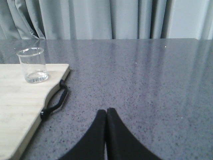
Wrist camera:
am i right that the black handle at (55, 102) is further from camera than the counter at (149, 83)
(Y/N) N
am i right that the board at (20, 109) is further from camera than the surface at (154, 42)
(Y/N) N
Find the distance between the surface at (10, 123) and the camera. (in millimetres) about 225 millimetres
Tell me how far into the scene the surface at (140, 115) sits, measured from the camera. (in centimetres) about 26.3 centimetres
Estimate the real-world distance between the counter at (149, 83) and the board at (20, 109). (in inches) about 10.0 inches
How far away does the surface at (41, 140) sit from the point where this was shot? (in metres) about 0.220 metres
